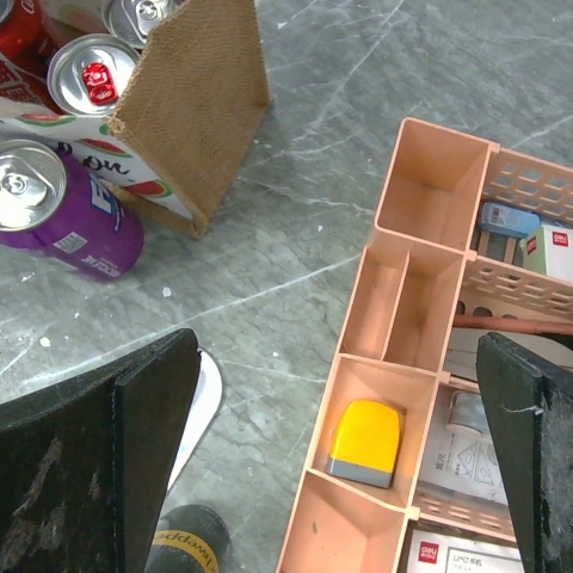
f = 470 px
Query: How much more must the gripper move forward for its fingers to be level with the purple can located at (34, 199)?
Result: 4.5 in.
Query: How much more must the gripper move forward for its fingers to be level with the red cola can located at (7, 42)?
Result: 7.5 in.
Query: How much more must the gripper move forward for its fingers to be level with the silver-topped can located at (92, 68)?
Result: 6.6 in.
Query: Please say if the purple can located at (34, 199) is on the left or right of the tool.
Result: Left.
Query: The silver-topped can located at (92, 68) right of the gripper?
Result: Nope.
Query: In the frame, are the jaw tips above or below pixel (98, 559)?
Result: Above.
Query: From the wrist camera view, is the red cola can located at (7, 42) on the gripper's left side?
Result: Yep.
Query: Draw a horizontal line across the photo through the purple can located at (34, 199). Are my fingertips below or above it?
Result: Below.
